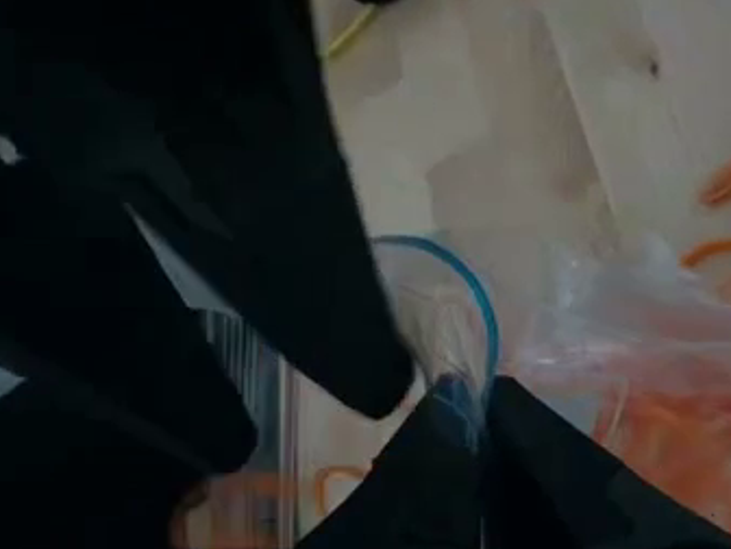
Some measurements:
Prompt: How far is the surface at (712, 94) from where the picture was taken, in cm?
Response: about 28.9 centimeters

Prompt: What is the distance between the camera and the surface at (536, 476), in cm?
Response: about 6.8 centimeters

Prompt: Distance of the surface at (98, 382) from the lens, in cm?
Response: about 12.6 centimeters

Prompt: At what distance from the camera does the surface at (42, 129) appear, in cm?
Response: about 8.4 centimeters

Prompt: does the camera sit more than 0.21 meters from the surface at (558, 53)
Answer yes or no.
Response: yes

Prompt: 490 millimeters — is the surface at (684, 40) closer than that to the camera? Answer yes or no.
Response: yes

